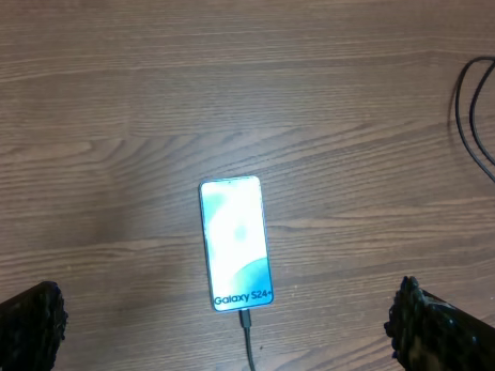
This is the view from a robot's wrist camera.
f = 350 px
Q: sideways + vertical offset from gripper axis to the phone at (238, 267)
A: 0.006 metres right, then 0.210 metres down.
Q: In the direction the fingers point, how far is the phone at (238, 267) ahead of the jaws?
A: 0.261 metres forward.
